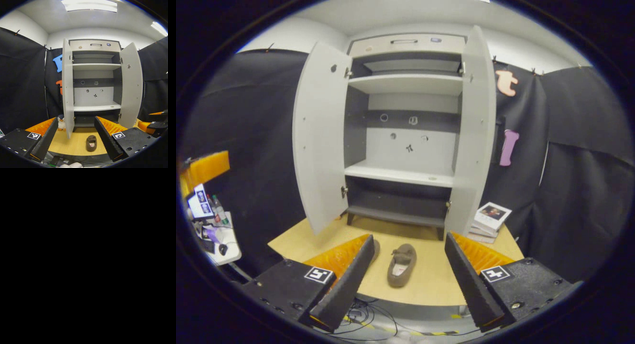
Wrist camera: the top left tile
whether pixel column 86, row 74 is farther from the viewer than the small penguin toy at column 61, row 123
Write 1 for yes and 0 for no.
1
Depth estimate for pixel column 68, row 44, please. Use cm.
The z-distance from the camera to pixel column 68, row 44 is 49.4 centimeters.
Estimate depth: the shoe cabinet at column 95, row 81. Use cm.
The camera is separated from the shoe cabinet at column 95, row 81 by 92.8 centimeters.
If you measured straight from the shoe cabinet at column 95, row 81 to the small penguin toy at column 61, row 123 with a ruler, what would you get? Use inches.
The direct distance between the shoe cabinet at column 95, row 81 and the small penguin toy at column 61, row 123 works out to 26.7 inches.
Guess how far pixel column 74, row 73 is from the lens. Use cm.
Pixel column 74, row 73 is at a depth of 92.1 centimeters.
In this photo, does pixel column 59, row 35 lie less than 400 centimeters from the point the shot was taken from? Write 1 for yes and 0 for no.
1
